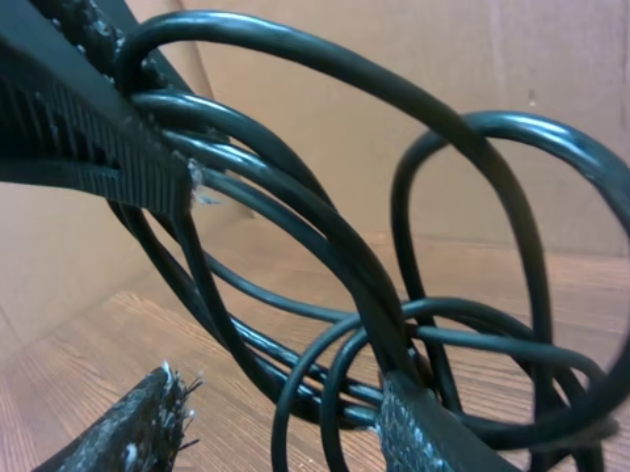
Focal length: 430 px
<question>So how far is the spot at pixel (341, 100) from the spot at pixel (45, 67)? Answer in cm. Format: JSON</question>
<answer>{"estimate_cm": 74.3}</answer>
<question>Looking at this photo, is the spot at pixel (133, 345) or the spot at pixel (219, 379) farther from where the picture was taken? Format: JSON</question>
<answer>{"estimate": "spot at pixel (133, 345)"}</answer>
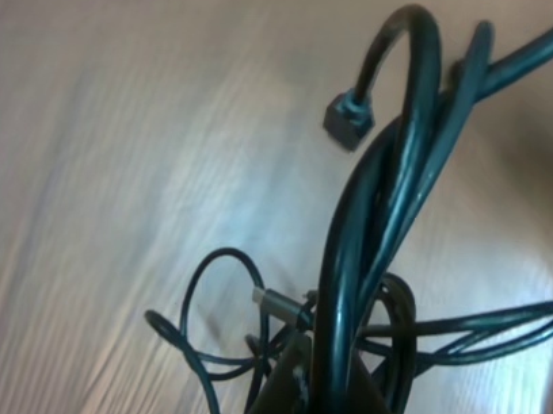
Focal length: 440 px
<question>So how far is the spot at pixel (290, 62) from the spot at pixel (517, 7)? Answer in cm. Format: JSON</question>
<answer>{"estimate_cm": 22.8}</answer>
